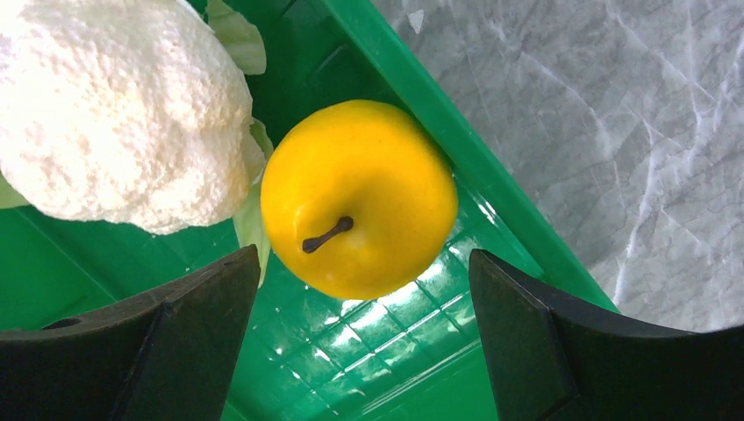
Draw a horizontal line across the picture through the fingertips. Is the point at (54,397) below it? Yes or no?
Yes.
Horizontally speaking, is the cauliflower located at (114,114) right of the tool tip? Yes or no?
No.
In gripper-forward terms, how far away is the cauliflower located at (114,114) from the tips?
Around 0.015 meters forward.
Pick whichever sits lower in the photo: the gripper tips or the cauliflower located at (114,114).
In the photo, the gripper tips appear lower than the cauliflower located at (114,114).
